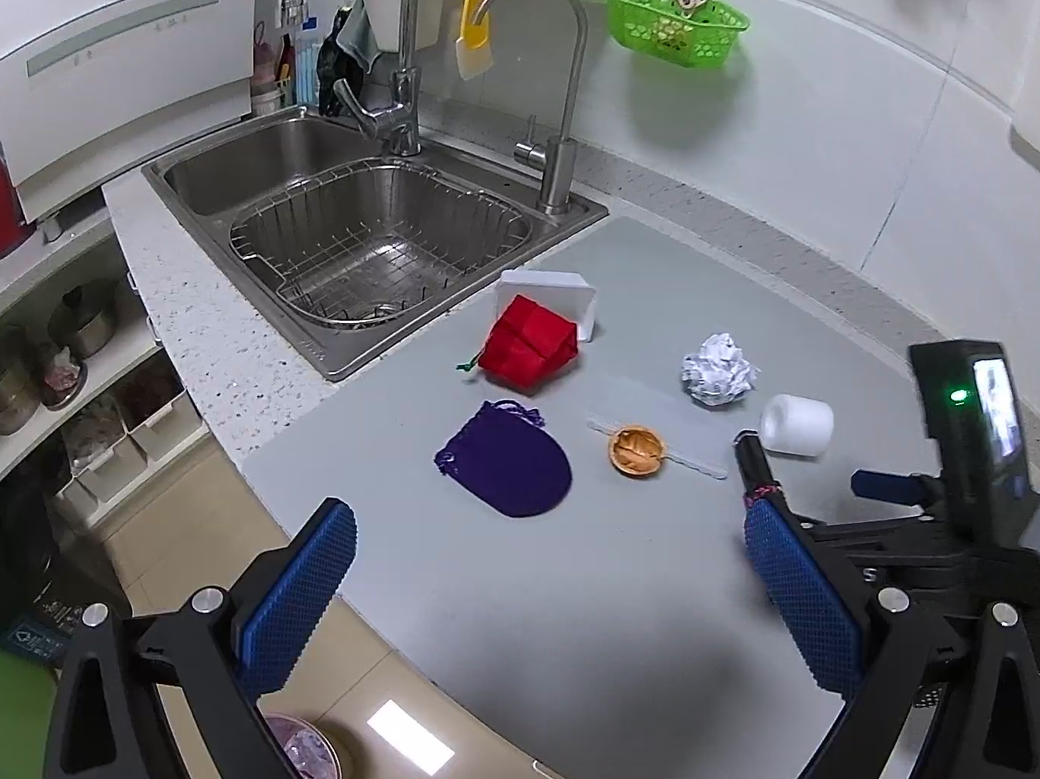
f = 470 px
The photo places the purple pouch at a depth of 28.3 cm.
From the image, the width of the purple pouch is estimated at 7.7 cm.
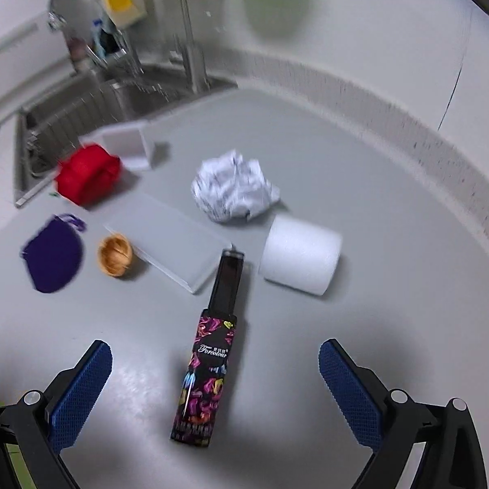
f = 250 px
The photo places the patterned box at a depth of 13.3 cm.
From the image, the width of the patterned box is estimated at 2.1 cm.
